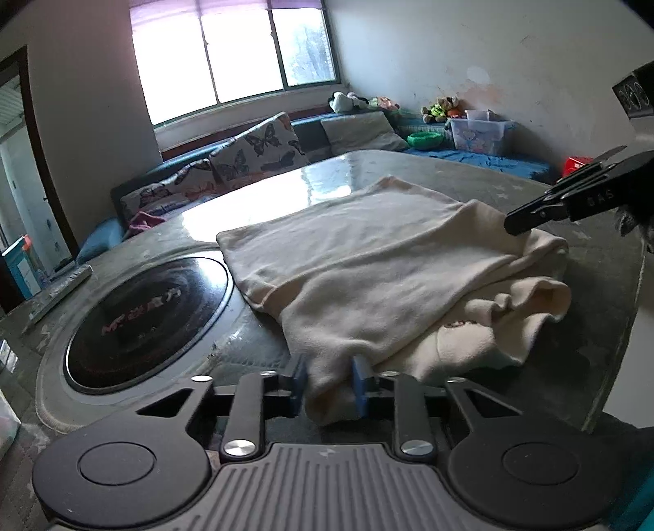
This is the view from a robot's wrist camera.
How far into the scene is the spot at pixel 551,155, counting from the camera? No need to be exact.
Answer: 151 centimetres.
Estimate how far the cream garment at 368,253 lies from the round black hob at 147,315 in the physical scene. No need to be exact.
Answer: 24 centimetres.
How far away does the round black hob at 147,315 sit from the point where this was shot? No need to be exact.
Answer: 29 centimetres.
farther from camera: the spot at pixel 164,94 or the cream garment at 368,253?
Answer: The spot at pixel 164,94.
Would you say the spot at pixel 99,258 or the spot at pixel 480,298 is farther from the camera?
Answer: The spot at pixel 99,258.
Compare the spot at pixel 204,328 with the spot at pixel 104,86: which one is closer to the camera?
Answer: The spot at pixel 204,328.
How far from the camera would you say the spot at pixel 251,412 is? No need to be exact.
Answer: 8 centimetres.
